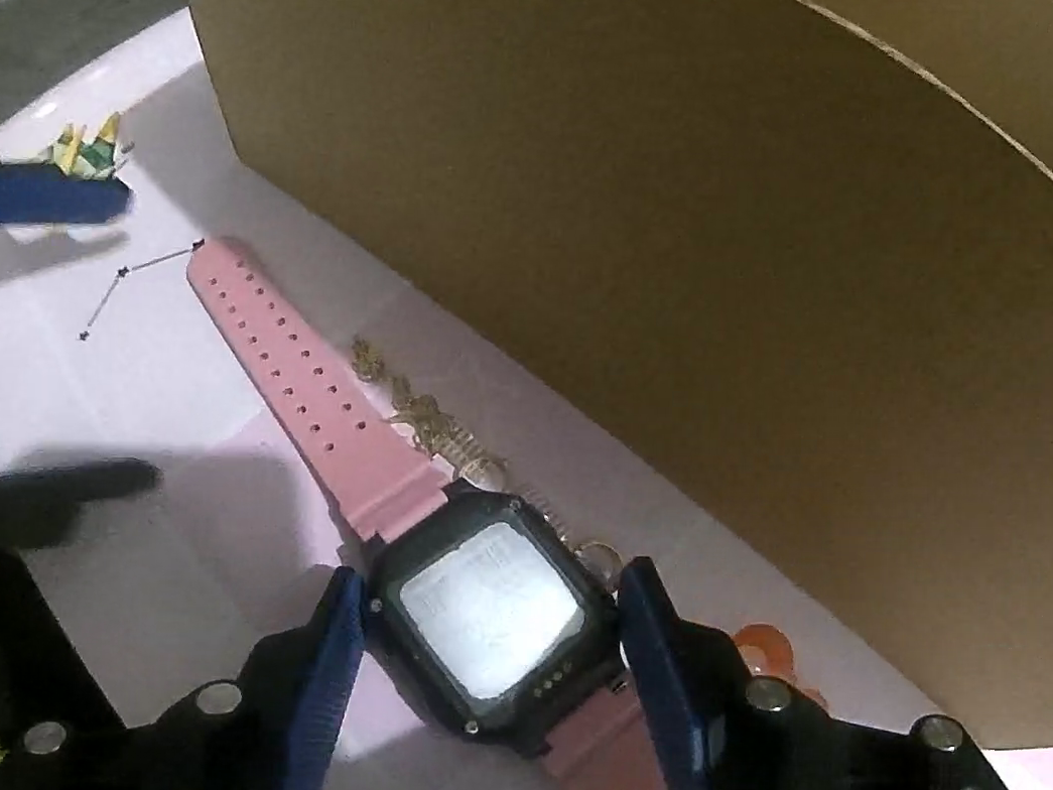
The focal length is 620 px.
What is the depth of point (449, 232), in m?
0.127
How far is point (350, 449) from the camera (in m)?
0.140
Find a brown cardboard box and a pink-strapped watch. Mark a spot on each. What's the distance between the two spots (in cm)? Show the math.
Brown cardboard box: pixel (766, 159), depth ≈ 6.1 cm
Pink-strapped watch: pixel (481, 606), depth ≈ 11.5 cm
Offset in the image plane ≈ 7.3 cm
Depth offset = 11.5 - 6.1 = 5.4 cm
Straight-line distance = √(offset in the image plane² + depth offset²) = √(7.3² + 5.4²) = 9.1 cm
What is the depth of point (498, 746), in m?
0.117
